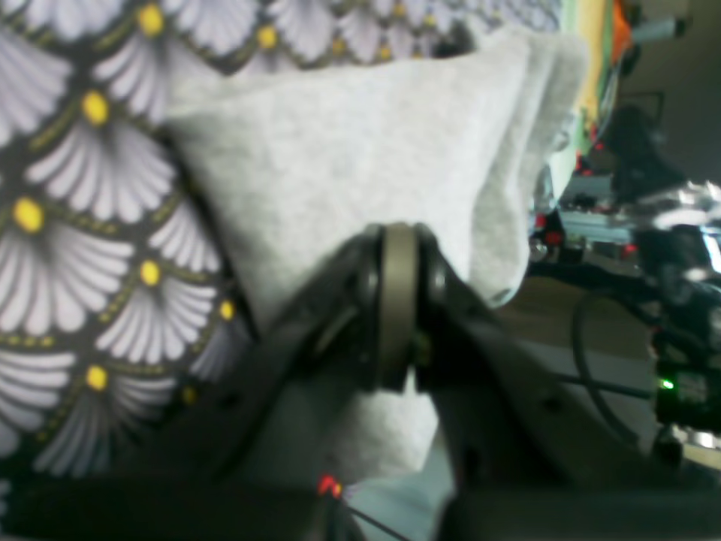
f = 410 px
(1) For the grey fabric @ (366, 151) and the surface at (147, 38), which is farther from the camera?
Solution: grey fabric @ (366, 151)
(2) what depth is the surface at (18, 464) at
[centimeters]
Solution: 8.9
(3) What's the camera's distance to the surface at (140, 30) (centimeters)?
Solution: 10.2
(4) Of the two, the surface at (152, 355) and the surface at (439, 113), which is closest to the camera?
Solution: surface at (152, 355)
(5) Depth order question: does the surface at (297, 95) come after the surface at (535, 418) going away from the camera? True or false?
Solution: True.
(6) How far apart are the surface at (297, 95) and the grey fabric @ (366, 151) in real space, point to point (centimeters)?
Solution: 3.6
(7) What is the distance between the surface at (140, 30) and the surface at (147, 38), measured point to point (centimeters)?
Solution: 0.2
